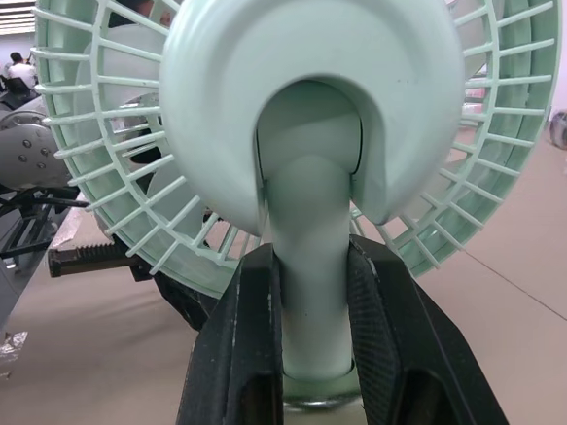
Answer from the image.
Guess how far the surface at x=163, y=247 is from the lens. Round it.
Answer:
about 11 centimetres
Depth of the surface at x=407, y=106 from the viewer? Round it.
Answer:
about 6 centimetres
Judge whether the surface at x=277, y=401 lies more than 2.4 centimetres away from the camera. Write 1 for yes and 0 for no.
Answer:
1
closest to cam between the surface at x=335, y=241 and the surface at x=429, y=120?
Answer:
the surface at x=429, y=120
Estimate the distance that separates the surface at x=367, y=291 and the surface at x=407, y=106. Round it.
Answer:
about 3 centimetres
